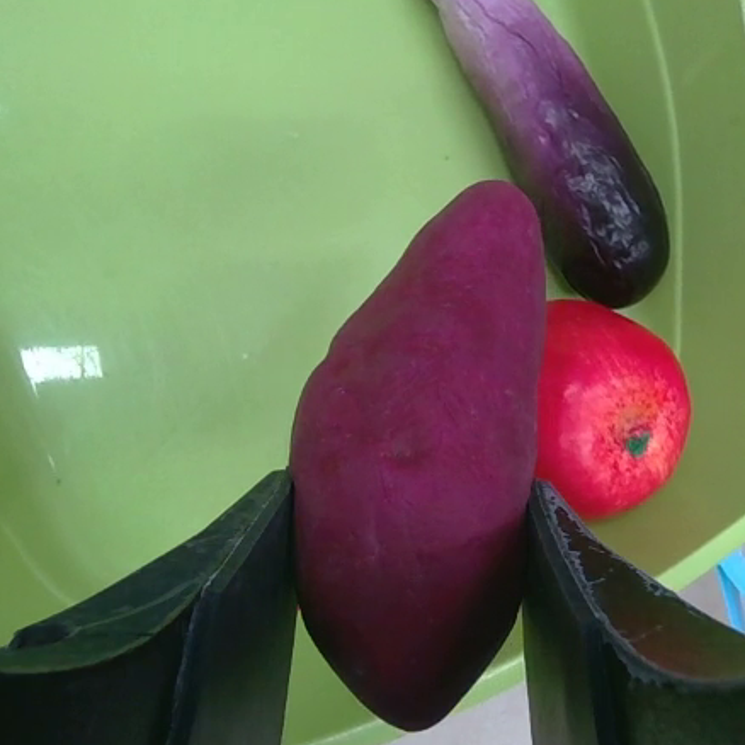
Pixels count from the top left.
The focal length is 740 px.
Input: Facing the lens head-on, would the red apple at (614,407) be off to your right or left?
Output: left
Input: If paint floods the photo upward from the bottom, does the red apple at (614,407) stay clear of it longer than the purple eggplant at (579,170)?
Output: no
